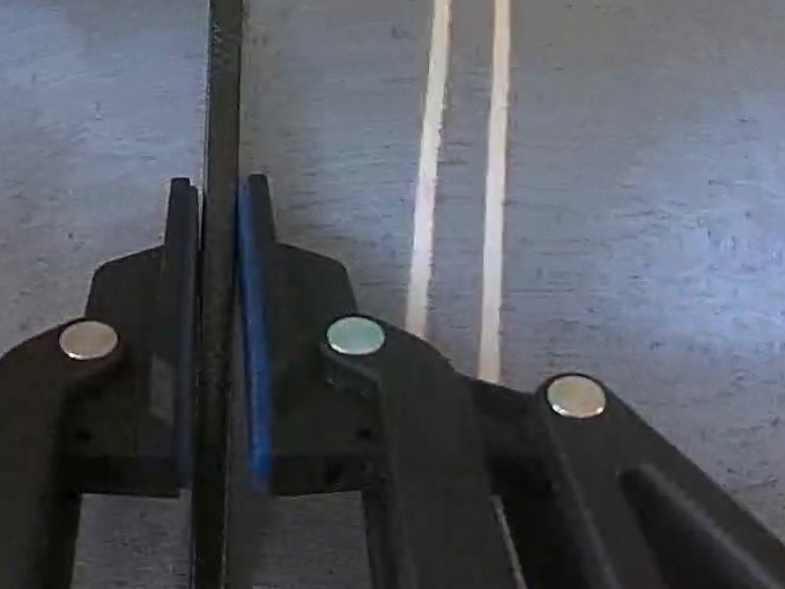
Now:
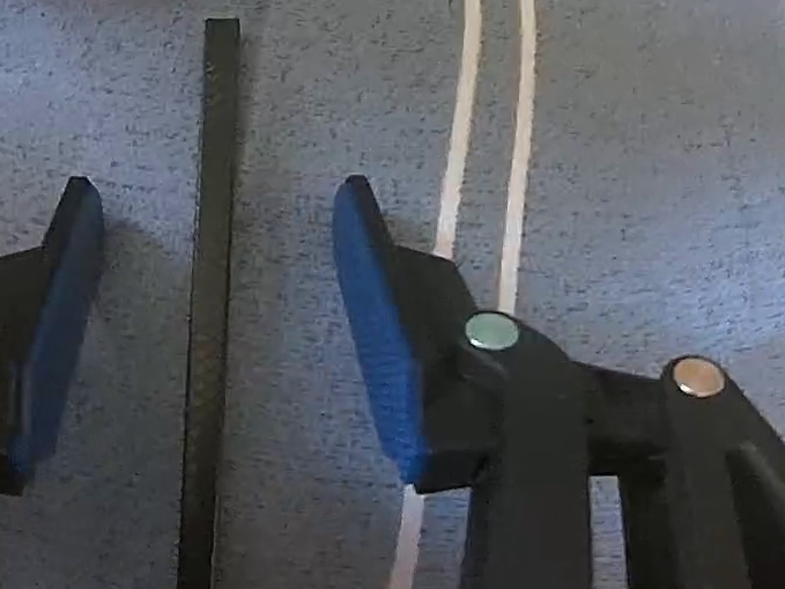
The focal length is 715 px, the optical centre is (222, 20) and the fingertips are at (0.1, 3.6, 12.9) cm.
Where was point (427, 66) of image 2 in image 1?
[405, 18]
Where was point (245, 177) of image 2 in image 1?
[242, 138]
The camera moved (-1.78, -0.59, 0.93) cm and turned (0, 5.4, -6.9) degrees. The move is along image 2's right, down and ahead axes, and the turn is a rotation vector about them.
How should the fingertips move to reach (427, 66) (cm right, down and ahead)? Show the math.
In image 1: (405, 18)
Lens distortion: small
Without the rotation = (405, 18) rotated by (0, -5.4, 6.9) degrees = (334, 36)
Parallax in x = 334 - 427 = -93 px
Pixels from centre = 334 - 222 = 112 px
Depth = (focal length * move right - pixels from centre * move ahead) / parallax = (715 * (-1.78) - 112 * 0.93) / (-93) = (-1272.7 - 104.16) / (-93) = -1376.86 / (-93) = 14.8 cm
Right of the camera = (x - centre x) * depth / focal length = (427 - 222) * 14.8 / 715 = 4.2 cm
Down from the camera = (y - centre y) * depth / focal length = (66 - 20) * 14.8 / 715 = 1.0 cm
Offset = (right, down, depth) - fingertips = (4.2, 1.0, 14.8) - (0.1, 3.6, 12.9) = (4.1, -2.6, 1.9) cm
Between the fingers? no
